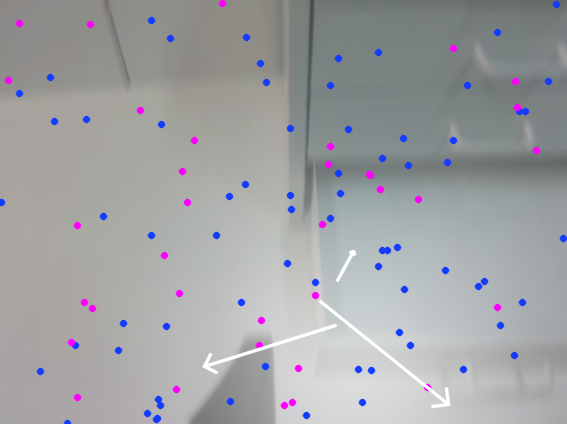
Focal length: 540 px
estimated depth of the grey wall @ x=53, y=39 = 25.4 inches
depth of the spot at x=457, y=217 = 22.1 inches
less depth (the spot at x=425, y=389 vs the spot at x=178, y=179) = the spot at x=425, y=389
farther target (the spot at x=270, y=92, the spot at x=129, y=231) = the spot at x=270, y=92
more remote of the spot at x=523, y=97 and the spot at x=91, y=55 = the spot at x=91, y=55
